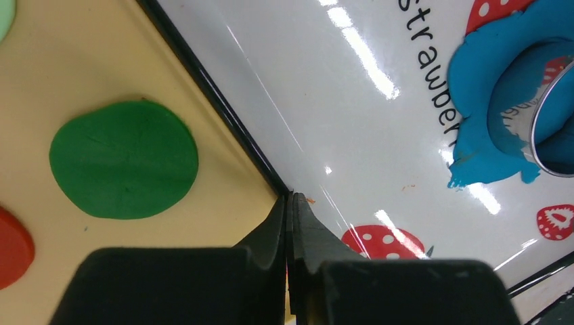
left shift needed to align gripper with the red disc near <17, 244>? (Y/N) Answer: Y
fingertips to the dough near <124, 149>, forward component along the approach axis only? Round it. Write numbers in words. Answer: one centimetre
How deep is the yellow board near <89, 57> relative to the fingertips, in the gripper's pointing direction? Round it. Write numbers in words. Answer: three centimetres
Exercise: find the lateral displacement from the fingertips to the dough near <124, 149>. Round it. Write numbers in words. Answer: left by eight centimetres
